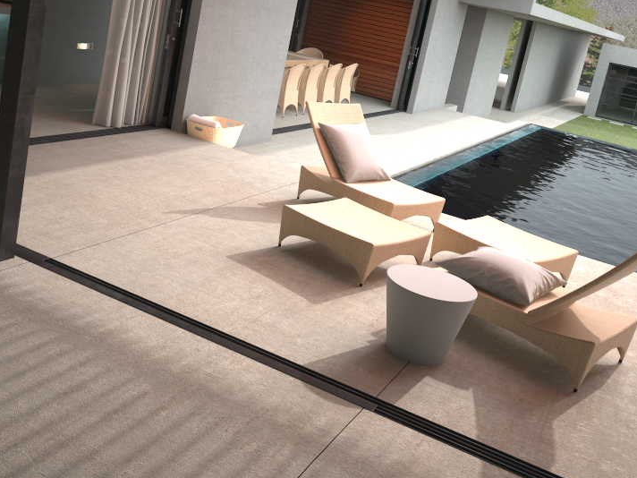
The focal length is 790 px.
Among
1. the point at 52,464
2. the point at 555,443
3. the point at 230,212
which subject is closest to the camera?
the point at 52,464

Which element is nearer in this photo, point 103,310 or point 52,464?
point 52,464

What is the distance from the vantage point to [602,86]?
30.2m

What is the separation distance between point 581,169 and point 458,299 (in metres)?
10.0

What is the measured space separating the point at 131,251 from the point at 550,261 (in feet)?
9.26

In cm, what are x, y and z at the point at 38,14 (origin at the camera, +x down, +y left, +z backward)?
(-113, 143, -385)

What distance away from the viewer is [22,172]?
413 centimetres

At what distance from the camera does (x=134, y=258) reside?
472cm

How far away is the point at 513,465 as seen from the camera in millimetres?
3436

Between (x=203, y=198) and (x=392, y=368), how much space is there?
8.67ft

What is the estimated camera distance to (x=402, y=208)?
6.15 m

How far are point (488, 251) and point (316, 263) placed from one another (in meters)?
1.15

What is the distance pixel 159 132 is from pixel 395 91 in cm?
849

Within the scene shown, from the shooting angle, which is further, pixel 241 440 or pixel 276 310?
pixel 276 310

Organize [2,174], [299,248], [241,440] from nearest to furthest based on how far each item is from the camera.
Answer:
[241,440]
[2,174]
[299,248]

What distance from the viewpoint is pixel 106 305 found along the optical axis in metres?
3.99

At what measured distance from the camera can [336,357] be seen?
4.06 metres

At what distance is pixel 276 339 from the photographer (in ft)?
13.5

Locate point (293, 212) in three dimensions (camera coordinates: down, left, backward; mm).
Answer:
(-179, 173, -5349)

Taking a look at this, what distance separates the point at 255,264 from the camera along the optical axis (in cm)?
505

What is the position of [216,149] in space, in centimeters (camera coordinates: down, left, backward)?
(-91, 104, -792)

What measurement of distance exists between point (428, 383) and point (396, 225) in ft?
5.71

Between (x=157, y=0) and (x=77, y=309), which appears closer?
(x=77, y=309)
